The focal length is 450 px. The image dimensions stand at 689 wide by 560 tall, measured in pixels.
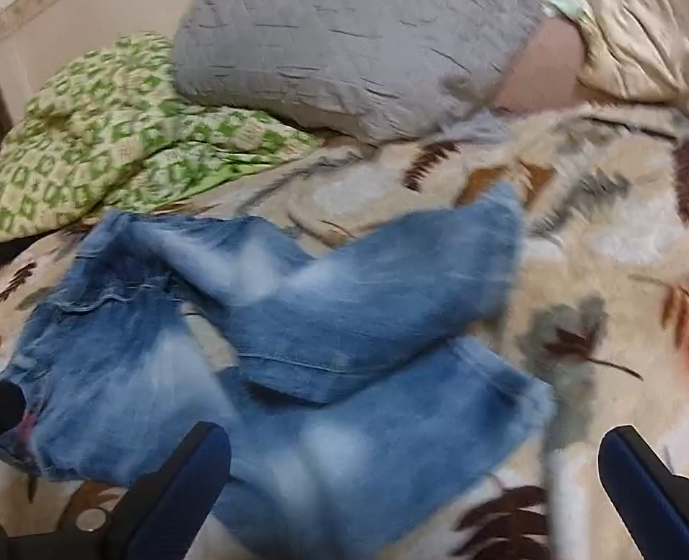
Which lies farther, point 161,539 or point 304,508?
point 304,508

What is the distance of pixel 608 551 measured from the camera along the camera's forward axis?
0.16 m

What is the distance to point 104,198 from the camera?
0.62 m

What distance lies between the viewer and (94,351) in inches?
13.70

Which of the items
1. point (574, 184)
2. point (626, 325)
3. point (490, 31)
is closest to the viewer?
point (626, 325)

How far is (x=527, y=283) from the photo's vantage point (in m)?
0.27

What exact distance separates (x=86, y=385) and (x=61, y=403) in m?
0.03

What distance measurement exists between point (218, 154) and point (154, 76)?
0.20m

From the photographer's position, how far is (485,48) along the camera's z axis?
550 mm

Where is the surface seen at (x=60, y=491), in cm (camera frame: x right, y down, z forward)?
(-22.8, 15.7, 26.5)

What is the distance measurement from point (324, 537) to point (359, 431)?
0.221 ft

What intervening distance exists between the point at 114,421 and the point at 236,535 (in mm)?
124

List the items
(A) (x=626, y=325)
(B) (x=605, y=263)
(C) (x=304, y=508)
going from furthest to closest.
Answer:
(B) (x=605, y=263) > (A) (x=626, y=325) > (C) (x=304, y=508)

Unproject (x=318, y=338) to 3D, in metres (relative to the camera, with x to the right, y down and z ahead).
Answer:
(-0.015, 0.034, 0.254)

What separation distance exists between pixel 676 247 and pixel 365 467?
333 mm

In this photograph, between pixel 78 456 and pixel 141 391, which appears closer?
pixel 78 456

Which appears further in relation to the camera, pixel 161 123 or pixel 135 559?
pixel 161 123

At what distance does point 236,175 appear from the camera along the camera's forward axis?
62.8 centimetres

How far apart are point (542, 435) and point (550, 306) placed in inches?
3.21

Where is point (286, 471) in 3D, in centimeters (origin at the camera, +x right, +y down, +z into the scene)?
(-3.7, 11.2, 24.4)

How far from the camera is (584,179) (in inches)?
16.76

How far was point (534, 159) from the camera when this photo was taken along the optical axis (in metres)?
0.49

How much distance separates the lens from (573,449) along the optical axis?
196 mm
